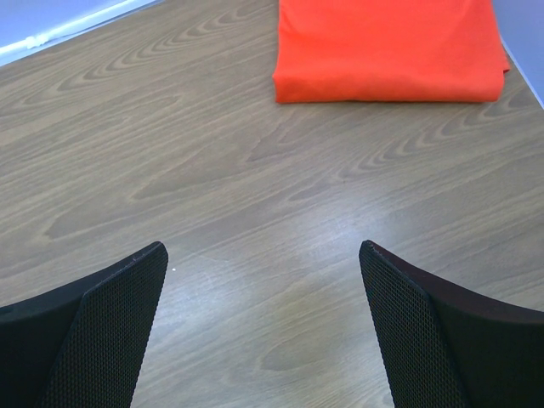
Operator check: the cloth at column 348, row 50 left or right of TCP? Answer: right
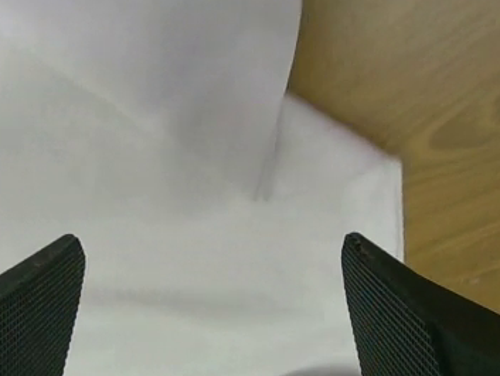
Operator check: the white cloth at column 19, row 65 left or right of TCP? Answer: left
